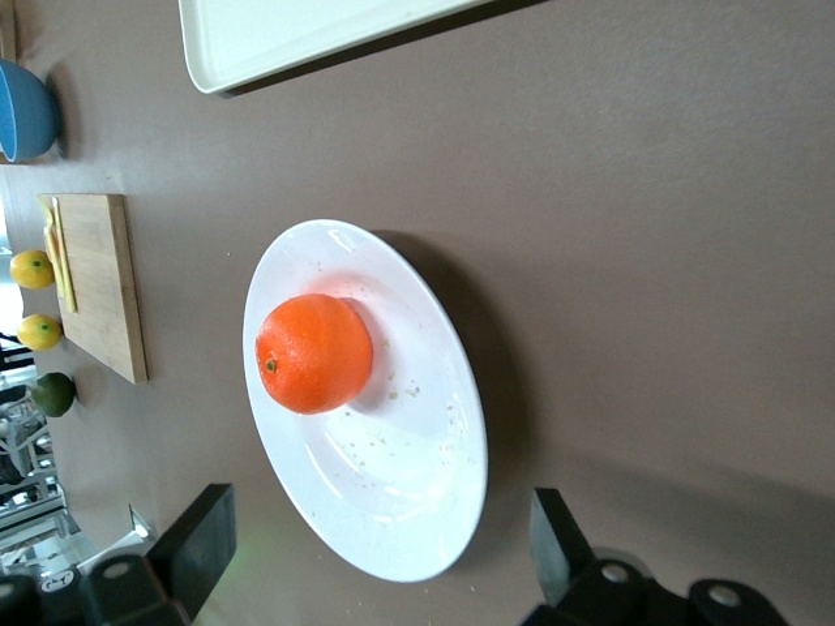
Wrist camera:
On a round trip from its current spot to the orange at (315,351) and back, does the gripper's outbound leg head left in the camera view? yes
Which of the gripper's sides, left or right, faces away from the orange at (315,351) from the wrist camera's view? right
